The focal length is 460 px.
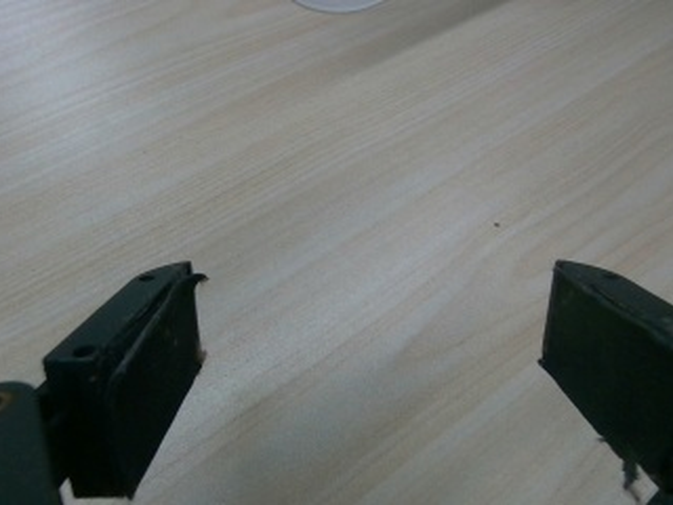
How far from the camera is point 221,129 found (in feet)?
0.593

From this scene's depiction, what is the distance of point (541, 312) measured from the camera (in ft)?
0.486

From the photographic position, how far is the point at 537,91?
0.200m

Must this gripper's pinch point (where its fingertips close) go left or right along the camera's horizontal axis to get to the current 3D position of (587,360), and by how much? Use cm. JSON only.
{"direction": "right", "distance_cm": 3.7}

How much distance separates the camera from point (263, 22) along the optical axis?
0.706 ft

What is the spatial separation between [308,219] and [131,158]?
0.236 ft

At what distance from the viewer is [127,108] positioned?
0.184m

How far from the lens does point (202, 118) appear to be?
183 millimetres

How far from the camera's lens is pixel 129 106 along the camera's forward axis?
0.605 feet

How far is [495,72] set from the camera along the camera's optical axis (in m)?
0.206

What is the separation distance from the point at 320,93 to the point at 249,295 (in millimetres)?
96

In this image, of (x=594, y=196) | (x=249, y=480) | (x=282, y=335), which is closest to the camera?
(x=249, y=480)

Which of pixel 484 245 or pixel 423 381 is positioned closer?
pixel 423 381

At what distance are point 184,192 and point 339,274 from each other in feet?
0.211

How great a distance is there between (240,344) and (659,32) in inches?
9.85

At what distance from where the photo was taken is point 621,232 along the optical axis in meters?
0.165

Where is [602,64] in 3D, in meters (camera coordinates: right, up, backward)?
(0.124, 0.088, -0.212)

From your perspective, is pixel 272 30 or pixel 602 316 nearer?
pixel 602 316

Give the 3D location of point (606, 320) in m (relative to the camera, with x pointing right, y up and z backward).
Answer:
(0.046, -0.012, -0.078)

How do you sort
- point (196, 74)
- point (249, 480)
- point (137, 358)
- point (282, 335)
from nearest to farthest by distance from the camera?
point (137, 358), point (249, 480), point (282, 335), point (196, 74)

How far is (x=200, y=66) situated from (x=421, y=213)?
117 mm

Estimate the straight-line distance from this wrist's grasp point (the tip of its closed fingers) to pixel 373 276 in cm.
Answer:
3.8

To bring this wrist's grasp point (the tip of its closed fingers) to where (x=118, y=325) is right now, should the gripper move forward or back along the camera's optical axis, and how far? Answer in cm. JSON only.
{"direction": "back", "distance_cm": 4.3}

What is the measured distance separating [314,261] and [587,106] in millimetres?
141

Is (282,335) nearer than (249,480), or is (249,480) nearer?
(249,480)

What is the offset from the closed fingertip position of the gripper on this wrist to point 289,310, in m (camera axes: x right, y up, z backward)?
(-0.025, -0.011, -0.031)

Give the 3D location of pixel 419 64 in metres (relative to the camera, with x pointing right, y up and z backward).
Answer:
(0.037, 0.085, -0.206)
